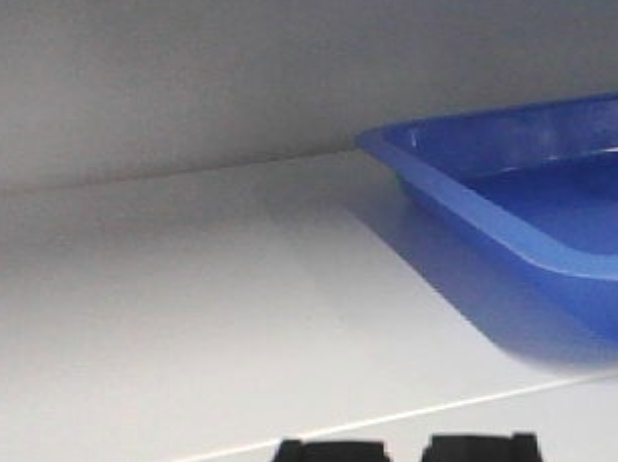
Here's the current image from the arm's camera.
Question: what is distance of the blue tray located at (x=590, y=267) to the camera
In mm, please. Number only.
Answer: 261

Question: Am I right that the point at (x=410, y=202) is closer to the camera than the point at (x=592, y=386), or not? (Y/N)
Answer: N

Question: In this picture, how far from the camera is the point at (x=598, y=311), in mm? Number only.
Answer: 270

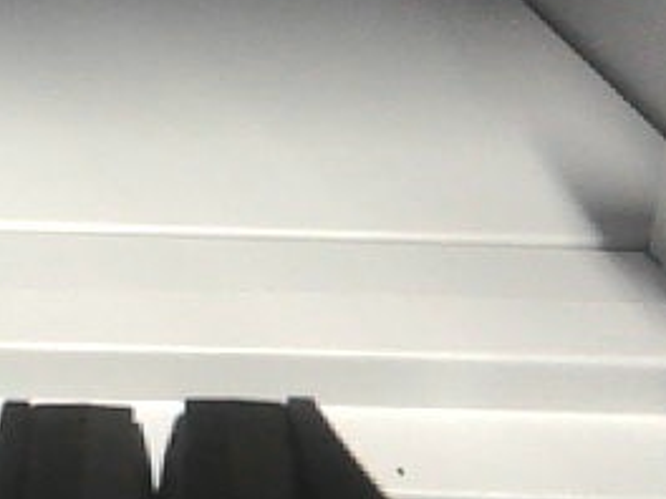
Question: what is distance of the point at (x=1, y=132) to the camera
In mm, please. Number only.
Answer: 308

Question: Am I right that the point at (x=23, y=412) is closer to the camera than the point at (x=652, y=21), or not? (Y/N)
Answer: Y

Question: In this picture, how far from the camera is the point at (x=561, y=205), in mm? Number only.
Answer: 291

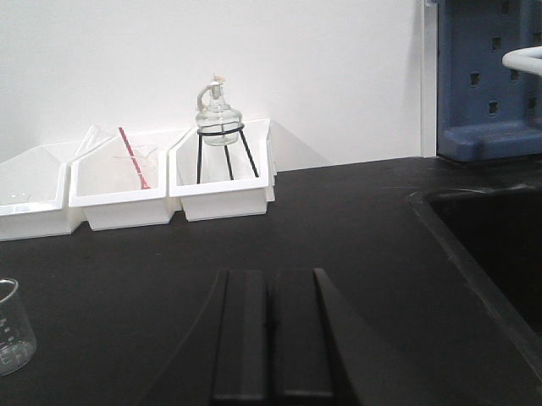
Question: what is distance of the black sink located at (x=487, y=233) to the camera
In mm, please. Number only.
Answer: 553

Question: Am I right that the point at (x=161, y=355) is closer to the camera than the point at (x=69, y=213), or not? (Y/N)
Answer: Y

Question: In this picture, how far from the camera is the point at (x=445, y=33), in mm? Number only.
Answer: 731

